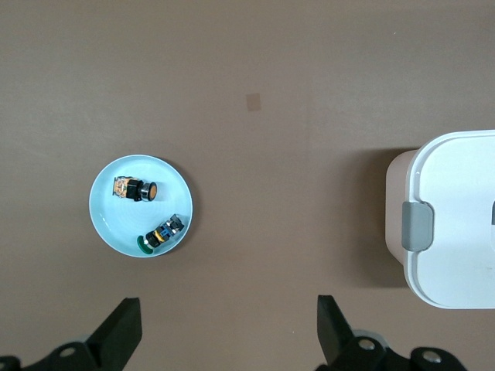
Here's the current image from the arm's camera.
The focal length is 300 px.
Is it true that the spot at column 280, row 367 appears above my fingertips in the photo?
no
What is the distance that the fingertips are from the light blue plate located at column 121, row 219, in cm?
44.6
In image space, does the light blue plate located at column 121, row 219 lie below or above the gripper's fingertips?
above
